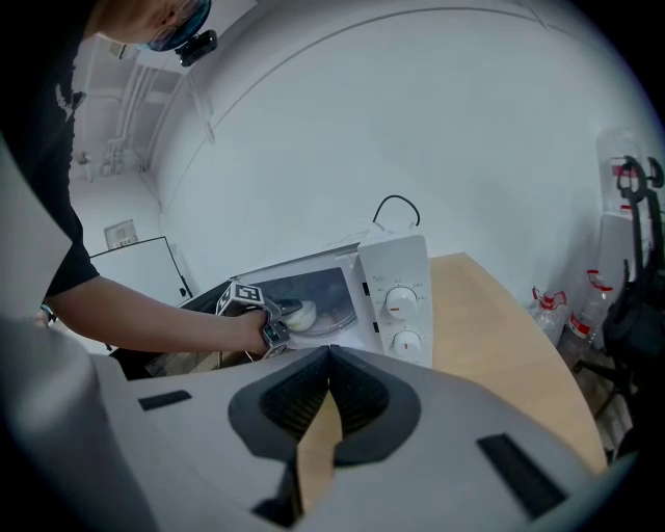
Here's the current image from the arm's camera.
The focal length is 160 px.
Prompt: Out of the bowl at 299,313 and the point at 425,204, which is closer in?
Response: the bowl at 299,313

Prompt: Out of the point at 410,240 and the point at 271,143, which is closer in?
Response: the point at 410,240

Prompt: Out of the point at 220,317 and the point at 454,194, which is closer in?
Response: the point at 220,317

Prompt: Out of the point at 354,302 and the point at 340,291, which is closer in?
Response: the point at 354,302

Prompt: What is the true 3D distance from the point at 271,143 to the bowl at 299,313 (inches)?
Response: 35.4 inches

